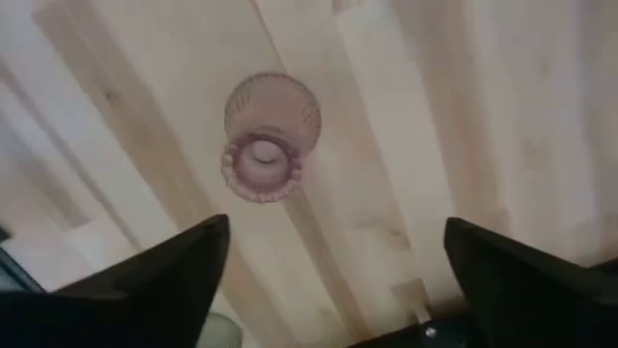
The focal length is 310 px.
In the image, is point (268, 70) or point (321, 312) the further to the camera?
point (321, 312)

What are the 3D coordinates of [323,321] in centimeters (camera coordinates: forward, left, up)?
(29.1, -1.3, -13.6)

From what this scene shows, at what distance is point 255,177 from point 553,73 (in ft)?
0.713

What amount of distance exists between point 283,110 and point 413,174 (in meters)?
0.111

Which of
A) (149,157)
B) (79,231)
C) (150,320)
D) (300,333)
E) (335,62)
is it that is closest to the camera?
(150,320)

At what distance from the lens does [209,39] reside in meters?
0.206

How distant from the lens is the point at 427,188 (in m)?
0.246

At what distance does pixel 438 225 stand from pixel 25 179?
0.328 metres

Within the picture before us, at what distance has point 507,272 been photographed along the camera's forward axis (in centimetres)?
7.7

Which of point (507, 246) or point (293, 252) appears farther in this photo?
point (293, 252)

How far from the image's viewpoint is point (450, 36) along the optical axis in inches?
8.15

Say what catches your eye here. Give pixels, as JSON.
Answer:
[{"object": "pink glass holder", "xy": [268, 136]}]

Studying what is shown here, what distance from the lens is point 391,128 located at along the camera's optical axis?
0.750ft

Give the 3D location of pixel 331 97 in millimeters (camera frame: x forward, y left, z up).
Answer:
(220, -16, 55)

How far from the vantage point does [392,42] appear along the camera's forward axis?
0.208 m

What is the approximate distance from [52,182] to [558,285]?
30.7 centimetres

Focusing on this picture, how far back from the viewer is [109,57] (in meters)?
0.209

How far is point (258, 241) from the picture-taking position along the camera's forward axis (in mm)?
260
